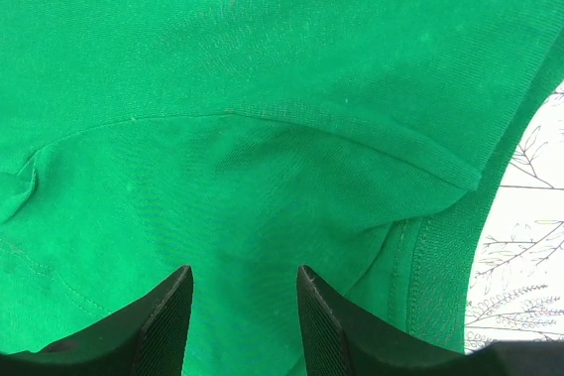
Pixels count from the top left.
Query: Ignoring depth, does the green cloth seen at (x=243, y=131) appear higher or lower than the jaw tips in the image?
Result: higher
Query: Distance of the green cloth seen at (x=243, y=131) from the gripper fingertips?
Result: approximately 5.8 cm
